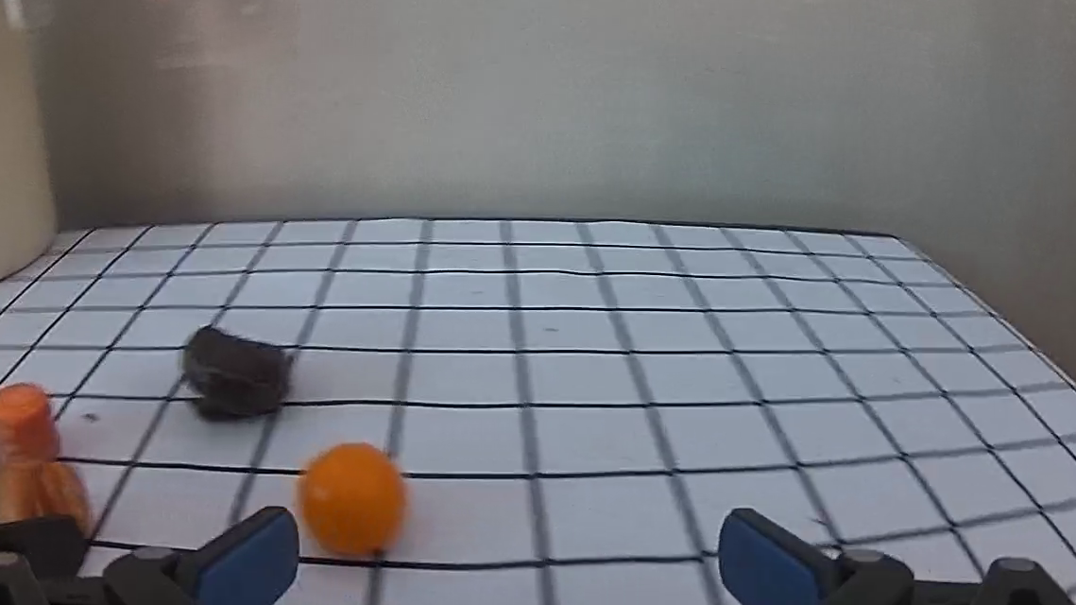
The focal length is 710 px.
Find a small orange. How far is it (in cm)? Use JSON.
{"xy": [351, 496], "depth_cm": 18.4}
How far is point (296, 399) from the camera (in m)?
0.260
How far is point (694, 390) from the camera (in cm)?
27.5
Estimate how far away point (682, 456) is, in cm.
23.8
